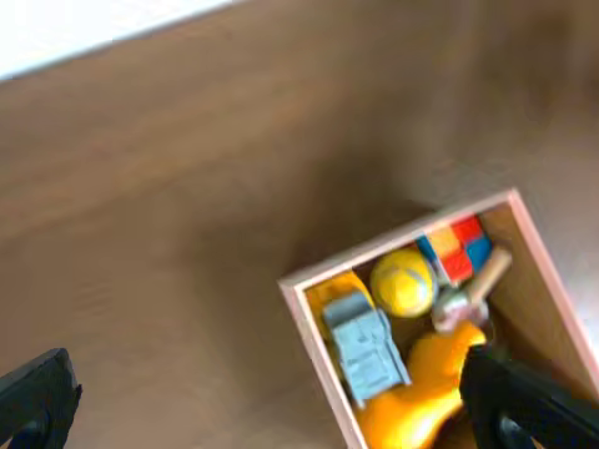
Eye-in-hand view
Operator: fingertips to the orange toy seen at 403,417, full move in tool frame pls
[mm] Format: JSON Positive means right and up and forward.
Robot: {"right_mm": 105, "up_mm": -209, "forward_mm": 153}
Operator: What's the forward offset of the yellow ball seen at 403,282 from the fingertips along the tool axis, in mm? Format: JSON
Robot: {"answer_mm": 215}
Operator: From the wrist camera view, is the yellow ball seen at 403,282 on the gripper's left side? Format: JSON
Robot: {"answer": false}
